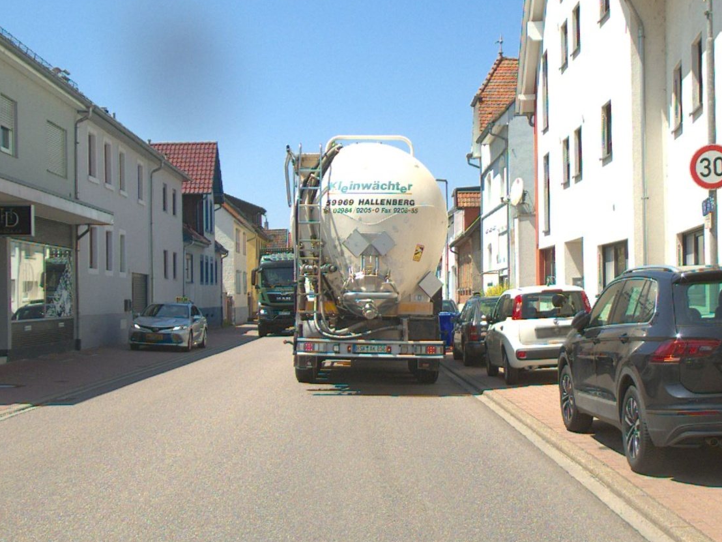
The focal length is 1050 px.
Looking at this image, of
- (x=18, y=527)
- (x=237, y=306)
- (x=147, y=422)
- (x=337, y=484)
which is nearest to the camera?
(x=18, y=527)

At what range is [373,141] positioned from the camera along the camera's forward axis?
1623cm

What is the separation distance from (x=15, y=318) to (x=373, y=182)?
17.4 metres

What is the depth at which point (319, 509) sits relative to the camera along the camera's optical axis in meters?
7.48

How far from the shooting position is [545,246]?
31689 mm

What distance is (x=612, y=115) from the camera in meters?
22.1

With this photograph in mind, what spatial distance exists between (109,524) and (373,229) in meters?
9.29

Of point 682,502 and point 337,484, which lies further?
point 337,484

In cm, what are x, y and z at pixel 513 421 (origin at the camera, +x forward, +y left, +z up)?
(1260, -183, -172)

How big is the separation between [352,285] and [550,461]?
6742 mm

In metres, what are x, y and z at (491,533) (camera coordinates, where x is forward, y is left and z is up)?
(6.62, -0.82, -1.58)

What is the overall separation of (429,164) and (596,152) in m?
8.74

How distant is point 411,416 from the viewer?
1322cm

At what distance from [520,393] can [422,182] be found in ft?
11.0

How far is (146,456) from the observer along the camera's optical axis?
9947 mm

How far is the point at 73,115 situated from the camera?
98.0 ft

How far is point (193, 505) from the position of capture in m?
7.39

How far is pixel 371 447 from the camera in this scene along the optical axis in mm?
10386

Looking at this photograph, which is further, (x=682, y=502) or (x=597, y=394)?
(x=597, y=394)

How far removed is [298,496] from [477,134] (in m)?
39.5

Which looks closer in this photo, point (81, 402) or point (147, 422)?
point (147, 422)

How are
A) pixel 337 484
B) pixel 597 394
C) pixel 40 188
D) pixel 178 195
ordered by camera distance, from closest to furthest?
pixel 337 484, pixel 597 394, pixel 40 188, pixel 178 195

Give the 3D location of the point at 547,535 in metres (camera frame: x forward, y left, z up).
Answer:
(6.59, -1.17, -1.59)
